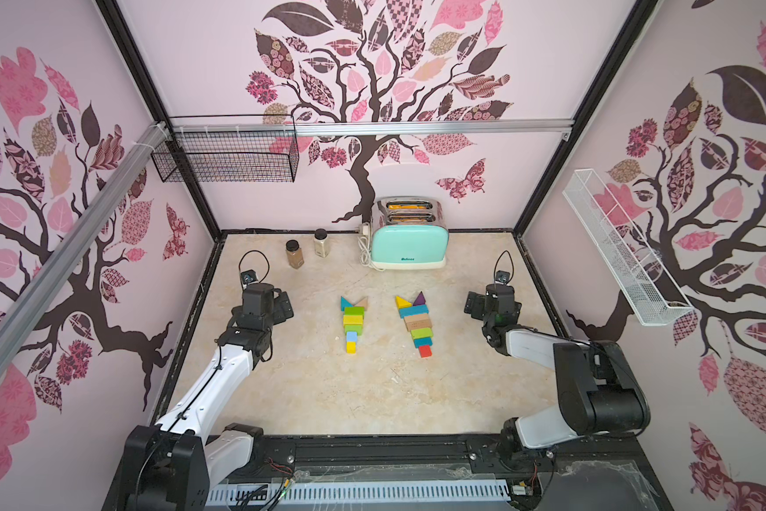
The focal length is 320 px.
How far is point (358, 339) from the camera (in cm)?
94.3
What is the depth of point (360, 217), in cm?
123.8
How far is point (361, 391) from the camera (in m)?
0.859
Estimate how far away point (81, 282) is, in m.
0.668
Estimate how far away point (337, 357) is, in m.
0.921
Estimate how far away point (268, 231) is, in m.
1.267
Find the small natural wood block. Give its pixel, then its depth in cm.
(363, 303), 102.0 cm
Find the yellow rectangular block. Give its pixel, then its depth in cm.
(347, 320), 96.8 cm
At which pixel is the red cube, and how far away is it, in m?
(425, 351), 0.927 m
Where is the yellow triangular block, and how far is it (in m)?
(400, 303), 1.008 m
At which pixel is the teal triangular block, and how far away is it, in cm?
(344, 304), 102.0 cm
